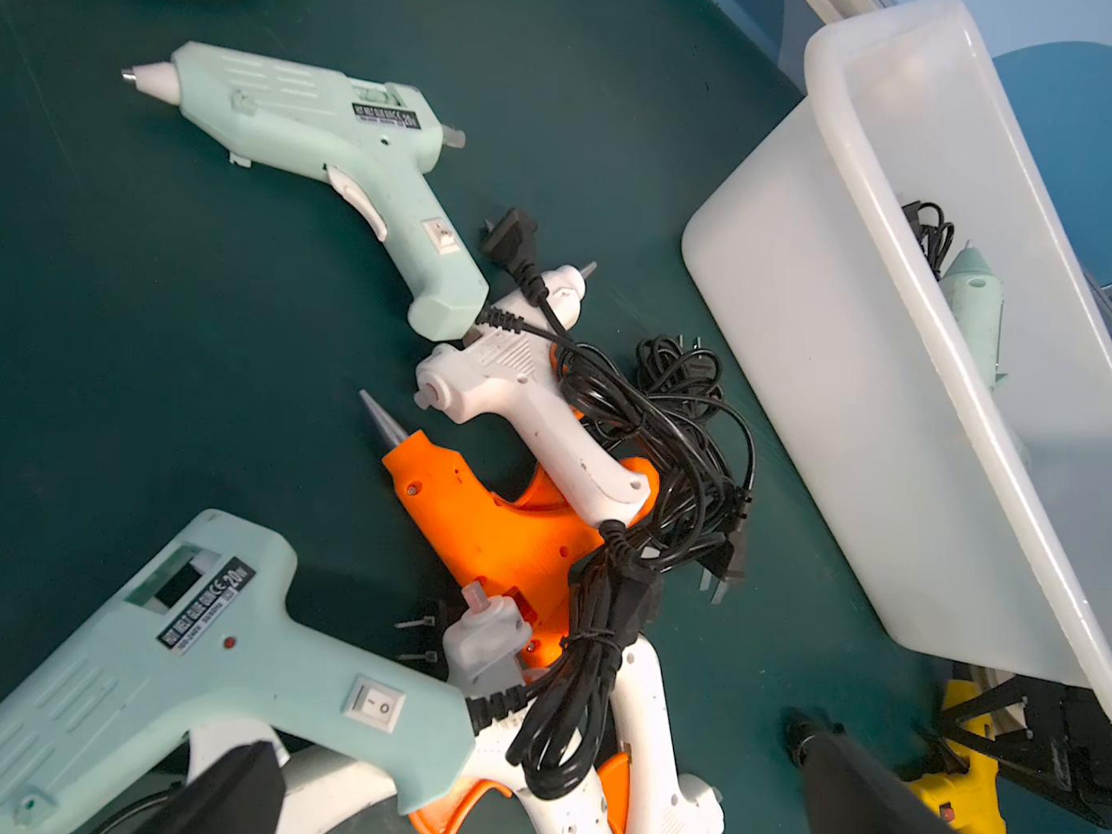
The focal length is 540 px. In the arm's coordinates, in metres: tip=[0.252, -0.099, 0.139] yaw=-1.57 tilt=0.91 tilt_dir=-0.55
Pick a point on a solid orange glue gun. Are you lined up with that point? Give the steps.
Solid orange glue gun: pixel (512, 548)
Where the gripper would land if lowered straight down: (404, 692)
Error right in the image ≈ 0.048 m
Error up in the image ≈ 0.042 m
Image right, in the arm's axes = (cos(yaw), sin(yaw)) = (cos(-1.57), sin(-1.57)) = (0.001, -1.000)
Image up, in the arm's axes = (-sin(yaw), cos(yaw)) = (1.000, 0.001)
Move = error right × image right + error up × image up = 0.048 × (0.001, -1.000) + 0.042 × (1.000, 0.001) = (0.042, -0.048) m
New position = tip + move = (0.252, -0.099) + (0.042, -0.048) = (0.294, -0.147) m
Length of the move = √(0.042² + (-0.048)²) = 0.064 m
Lined up (within 0.02 m)? 0.064 ≥ 0.02, so no
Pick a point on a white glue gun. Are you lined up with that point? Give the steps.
White glue gun: pixel (490, 376)
Where the gripper would land if lowered straight down: (404, 692)
Error right in the image ≈ 0.035 m
Error up in the image ≈ 0.104 m
Image right, in the arm's axes = (cos(yaw), sin(yaw)) = (cos(-1.57), sin(-1.57)) = (0.001, -1.000)
Image up, in the arm's axes = (-sin(yaw), cos(yaw)) = (1.000, 0.001)
Move = error right × image right + error up × image up = 0.035 × (0.001, -1.000) + 0.104 × (1.000, 0.001) = (0.104, -0.035) m
New position = tip + move = (0.252, -0.099) + (0.104, -0.035) = (0.356, -0.134) m
Length of the move = √(0.104² + (-0.035)²) = 0.110 m
Lined up (within 0.02 m)? 0.110 ≥ 0.02, so no
